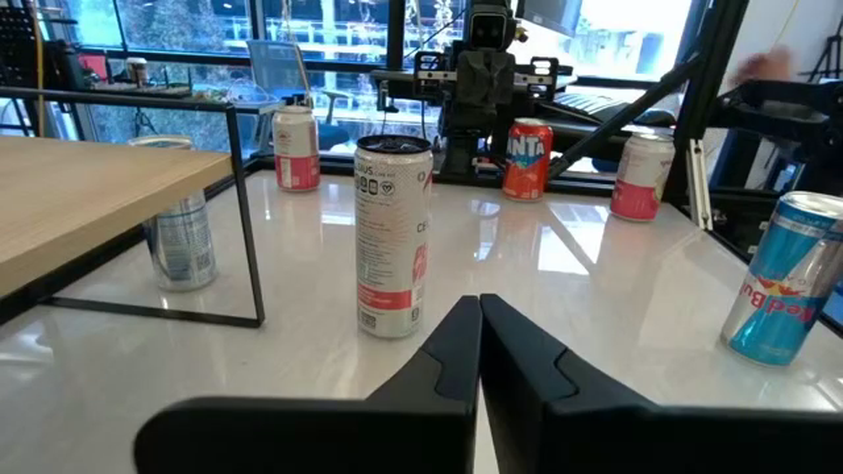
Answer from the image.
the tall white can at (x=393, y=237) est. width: 54 mm
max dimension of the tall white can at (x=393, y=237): 168 mm
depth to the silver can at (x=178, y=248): 383 mm
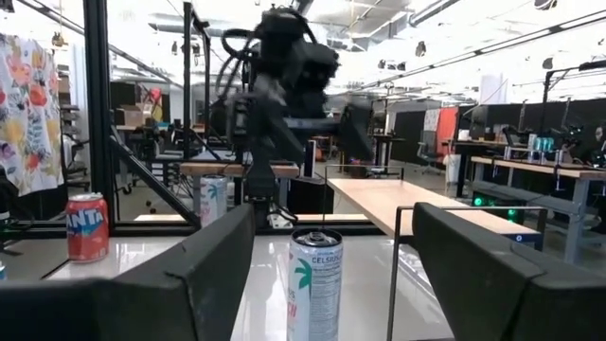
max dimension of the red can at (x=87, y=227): 125 mm
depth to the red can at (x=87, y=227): 552 mm
